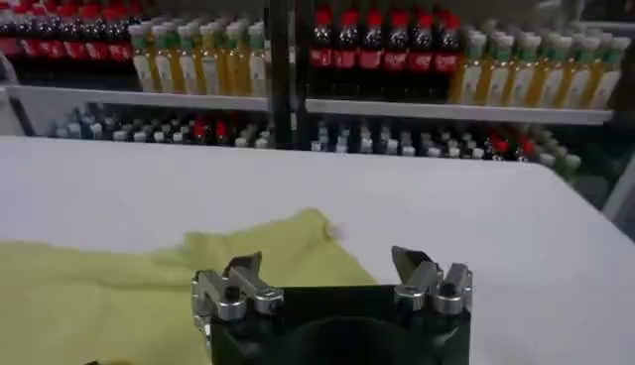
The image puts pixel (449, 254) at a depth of 344 millimeters.
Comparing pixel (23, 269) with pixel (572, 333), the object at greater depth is pixel (23, 269).
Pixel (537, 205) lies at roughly 428 millimeters from the camera.
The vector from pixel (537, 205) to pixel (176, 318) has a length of 442 millimeters.
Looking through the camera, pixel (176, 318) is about 270 millimeters away.
